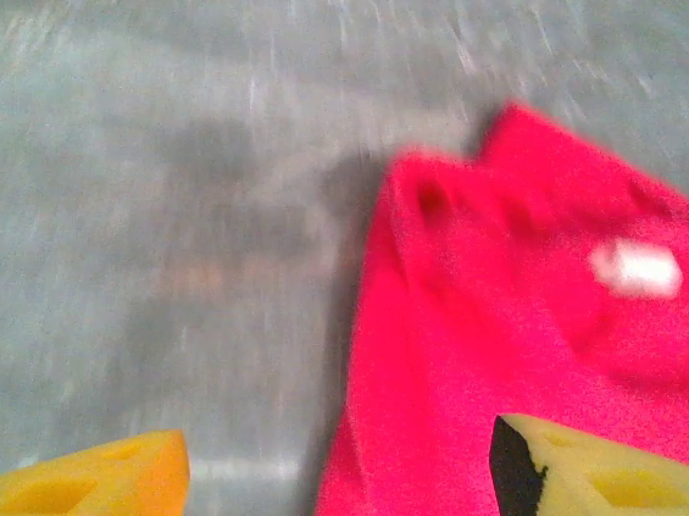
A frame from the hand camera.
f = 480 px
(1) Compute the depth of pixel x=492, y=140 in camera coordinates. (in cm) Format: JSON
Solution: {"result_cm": 18.9}
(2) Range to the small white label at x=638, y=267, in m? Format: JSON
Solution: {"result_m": 0.199}
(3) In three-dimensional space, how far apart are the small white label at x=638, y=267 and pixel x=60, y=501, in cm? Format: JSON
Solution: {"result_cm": 21.1}
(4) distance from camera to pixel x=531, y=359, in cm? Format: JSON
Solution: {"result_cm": 19.5}
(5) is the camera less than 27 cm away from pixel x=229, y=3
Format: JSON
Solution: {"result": true}
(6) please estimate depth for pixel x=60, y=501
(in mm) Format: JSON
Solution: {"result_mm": 71}
